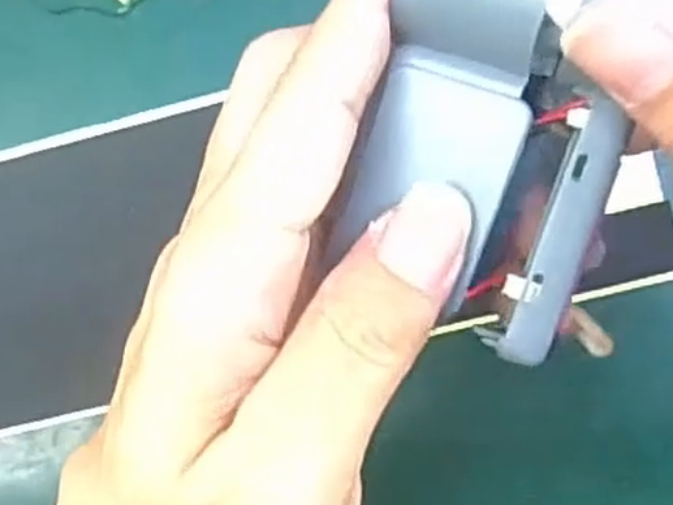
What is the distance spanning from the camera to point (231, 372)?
0.585 ft

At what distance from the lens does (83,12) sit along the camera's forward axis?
346mm

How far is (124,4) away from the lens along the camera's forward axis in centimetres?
34.3

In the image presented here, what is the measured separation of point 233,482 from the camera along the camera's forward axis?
172 mm

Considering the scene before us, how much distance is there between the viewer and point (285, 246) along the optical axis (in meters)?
0.18

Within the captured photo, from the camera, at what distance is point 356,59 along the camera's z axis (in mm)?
185

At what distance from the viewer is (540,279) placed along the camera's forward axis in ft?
0.63

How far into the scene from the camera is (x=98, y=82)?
0.35m

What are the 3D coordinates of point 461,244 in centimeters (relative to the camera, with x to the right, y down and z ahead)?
(2.3, -0.2, 19.1)

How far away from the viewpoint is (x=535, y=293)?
0.631 ft

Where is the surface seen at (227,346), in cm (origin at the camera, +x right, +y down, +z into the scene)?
(-2.2, 1.8, 17.7)
